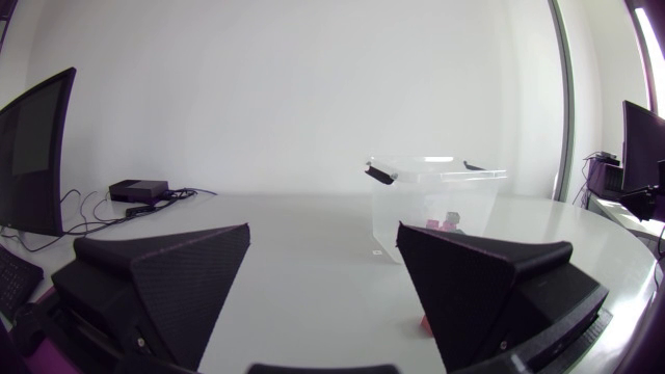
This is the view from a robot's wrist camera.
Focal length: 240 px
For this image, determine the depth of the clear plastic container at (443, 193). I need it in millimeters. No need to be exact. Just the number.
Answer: 360
